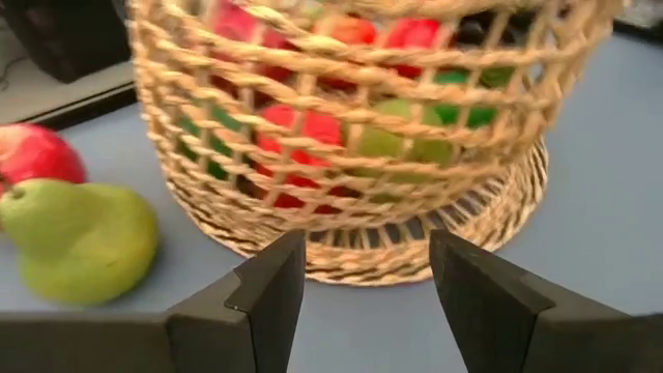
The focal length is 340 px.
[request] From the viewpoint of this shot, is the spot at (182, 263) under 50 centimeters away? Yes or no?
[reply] yes
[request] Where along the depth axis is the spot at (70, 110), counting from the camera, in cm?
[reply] 35.5 centimeters
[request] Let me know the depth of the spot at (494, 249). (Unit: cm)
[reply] 24.9 centimeters
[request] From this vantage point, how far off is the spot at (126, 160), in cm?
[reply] 31.7 centimeters
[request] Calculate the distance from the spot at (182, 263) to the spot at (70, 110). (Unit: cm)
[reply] 24.5 centimeters
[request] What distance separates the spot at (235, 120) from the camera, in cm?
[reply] 17.9 centimeters
